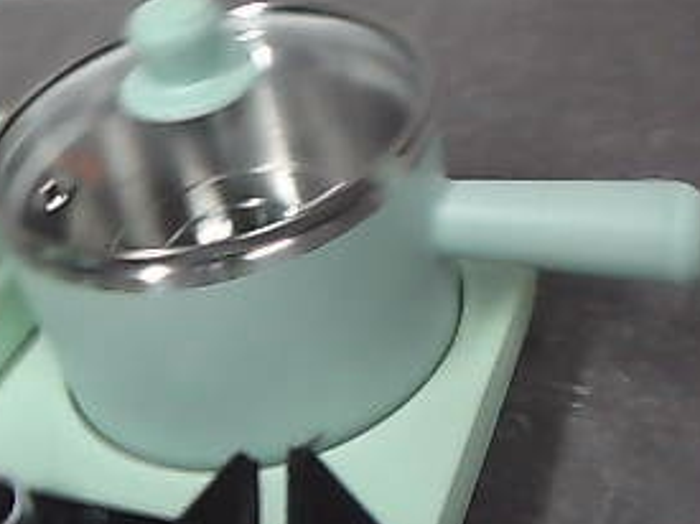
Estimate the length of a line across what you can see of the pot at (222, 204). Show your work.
True size: about 17.2 cm
Opposite edges: (181, 465), (341, 17)
Size in the image = sqrt((341 - 181)^2 + (465 - 17)^2) = 476 px
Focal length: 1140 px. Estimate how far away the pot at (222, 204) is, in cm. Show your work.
Depth = focal length * true size / size in the image = 1140 * 17.2 / 476 = 41.2 cm
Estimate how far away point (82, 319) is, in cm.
36.1
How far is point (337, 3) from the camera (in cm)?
78.2
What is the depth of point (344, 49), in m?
0.42
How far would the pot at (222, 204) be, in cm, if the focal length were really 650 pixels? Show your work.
Depth = focal length * true size / size in the image = 650 * 17.2 / 476 = 23.5 cm
